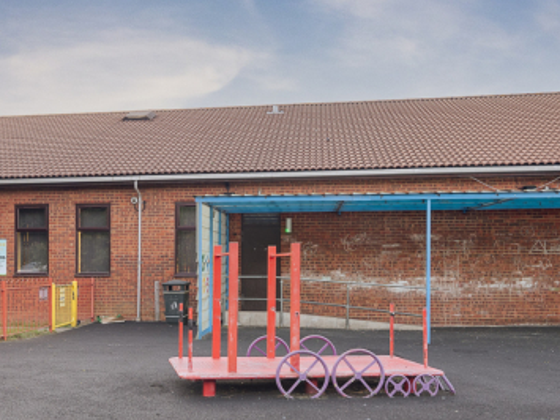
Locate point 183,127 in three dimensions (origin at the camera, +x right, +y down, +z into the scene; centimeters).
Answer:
(-302, -256, 1992)

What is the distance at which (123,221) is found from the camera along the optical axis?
1563 centimetres

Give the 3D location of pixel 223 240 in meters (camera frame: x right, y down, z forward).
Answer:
(-1.26, 0.67, 14.03)

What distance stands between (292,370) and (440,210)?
337 inches

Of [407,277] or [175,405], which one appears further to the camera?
[407,277]

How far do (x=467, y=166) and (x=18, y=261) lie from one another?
11.1 meters

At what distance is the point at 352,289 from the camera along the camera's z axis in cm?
1524

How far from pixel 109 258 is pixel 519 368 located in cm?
989

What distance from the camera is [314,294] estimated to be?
50.7 ft

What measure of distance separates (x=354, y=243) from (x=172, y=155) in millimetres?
5230

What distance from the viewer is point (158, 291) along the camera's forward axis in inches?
606

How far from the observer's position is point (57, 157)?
17.2 meters

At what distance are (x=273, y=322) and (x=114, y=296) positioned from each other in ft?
27.2

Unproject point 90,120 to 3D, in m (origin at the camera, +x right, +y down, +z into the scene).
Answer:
(-6.38, -2.99, 21.32)

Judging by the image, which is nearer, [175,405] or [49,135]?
[175,405]

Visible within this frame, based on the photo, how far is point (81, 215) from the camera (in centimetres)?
1590

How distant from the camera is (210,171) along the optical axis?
1541 centimetres

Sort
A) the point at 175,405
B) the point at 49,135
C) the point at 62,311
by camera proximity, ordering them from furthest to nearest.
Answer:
the point at 49,135 > the point at 62,311 > the point at 175,405

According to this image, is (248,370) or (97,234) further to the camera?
(97,234)

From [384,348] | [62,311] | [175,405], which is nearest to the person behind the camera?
[175,405]

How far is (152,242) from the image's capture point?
15.5 metres

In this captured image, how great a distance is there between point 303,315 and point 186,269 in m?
3.02

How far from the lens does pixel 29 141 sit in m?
19.2
